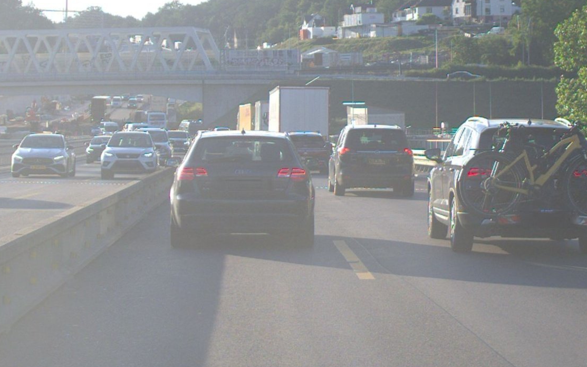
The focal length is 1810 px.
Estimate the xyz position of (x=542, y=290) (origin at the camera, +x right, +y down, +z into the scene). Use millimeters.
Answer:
(2284, 975, 16587)

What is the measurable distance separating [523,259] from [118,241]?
457 cm

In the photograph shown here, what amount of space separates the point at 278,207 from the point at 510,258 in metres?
2.72

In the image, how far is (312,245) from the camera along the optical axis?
20.8 metres

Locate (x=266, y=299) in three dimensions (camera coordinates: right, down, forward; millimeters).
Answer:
(-233, 980, 15417)

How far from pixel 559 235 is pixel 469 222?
155 centimetres

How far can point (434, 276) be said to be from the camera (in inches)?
706

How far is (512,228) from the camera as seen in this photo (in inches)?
785

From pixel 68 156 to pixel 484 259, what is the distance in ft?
129

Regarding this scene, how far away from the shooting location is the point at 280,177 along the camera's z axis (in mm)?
20257

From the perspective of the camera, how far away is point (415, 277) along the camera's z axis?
17791mm

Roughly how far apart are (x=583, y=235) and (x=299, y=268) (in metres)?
3.46

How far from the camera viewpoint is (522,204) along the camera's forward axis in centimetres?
1982

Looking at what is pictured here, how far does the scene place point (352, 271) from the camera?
18.6 m

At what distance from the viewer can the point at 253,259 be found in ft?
65.9

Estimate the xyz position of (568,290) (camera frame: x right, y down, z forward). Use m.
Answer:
(2.53, 0.98, 16.67)

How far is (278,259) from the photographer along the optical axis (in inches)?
791
